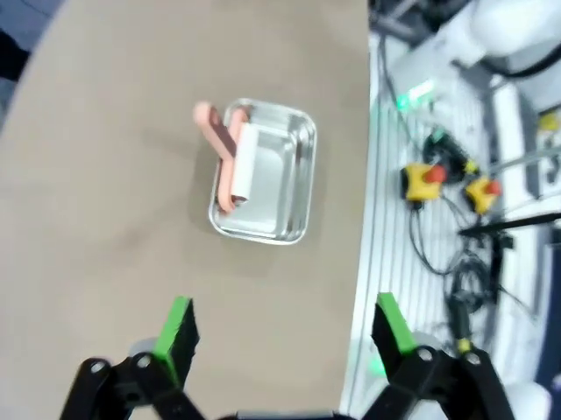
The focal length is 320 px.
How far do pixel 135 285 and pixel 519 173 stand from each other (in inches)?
42.99

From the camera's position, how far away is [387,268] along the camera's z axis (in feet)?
2.191

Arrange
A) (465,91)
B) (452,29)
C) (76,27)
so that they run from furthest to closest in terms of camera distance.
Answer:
1. (465,91)
2. (452,29)
3. (76,27)

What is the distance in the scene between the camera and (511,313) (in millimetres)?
733

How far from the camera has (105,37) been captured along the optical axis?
408 mm

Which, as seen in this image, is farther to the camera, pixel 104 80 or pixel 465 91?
pixel 465 91

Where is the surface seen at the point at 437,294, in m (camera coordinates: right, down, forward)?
(0.391, 0.197, 0.706)

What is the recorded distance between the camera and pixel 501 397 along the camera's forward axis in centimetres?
6.7

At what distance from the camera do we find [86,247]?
37.0 cm

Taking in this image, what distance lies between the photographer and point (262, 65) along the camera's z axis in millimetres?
483

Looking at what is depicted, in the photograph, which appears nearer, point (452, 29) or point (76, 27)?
point (76, 27)

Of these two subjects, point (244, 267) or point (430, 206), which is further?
point (430, 206)

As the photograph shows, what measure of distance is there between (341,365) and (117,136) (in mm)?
478

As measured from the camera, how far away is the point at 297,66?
19.78 inches

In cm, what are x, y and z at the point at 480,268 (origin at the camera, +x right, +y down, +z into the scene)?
(55.0, 14.6, 74.4)

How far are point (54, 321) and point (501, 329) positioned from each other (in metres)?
1.030

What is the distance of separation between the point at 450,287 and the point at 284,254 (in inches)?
20.48

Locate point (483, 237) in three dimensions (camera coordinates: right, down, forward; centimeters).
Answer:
(56.3, 6.3, 75.7)

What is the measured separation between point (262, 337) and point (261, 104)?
1.053 feet

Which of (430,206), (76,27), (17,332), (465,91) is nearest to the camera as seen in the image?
(17,332)

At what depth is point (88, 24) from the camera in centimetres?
39.9

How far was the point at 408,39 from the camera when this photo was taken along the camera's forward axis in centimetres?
186.9

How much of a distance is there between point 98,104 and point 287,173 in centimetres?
30.3
